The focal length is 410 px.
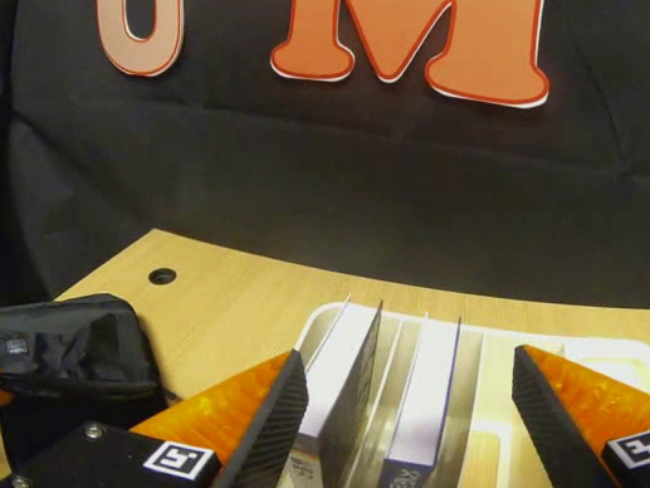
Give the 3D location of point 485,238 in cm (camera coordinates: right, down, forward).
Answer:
(23.5, -0.6, 56.2)

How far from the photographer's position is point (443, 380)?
0.827ft

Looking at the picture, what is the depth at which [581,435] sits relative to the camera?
7.8 centimetres

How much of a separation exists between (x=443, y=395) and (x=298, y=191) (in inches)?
18.25

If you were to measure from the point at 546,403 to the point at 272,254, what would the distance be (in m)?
0.685

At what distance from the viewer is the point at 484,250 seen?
577mm

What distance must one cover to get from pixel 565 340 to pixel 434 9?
0.425 metres

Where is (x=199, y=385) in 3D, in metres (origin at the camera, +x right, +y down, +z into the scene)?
(-0.170, 0.212, 0.488)

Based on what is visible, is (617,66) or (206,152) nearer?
(617,66)

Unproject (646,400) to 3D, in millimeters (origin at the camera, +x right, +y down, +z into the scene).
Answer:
(90, 58, 83)

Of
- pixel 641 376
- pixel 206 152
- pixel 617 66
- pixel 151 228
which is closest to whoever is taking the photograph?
pixel 641 376

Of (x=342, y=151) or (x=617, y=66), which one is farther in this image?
(x=342, y=151)

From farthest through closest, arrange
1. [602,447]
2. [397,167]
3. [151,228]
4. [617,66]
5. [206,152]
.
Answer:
[151,228]
[206,152]
[397,167]
[617,66]
[602,447]

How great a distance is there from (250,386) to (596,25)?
0.489 meters

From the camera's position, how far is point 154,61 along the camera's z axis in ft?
1.916

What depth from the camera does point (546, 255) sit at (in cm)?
54.1

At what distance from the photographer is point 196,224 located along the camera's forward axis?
0.799 meters

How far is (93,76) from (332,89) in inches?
21.28

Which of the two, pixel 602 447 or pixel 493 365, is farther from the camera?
pixel 493 365

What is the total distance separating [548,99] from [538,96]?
0.014 m

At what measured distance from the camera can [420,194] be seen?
0.553 meters

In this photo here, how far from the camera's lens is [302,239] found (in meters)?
0.708

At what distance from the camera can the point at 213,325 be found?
602 mm
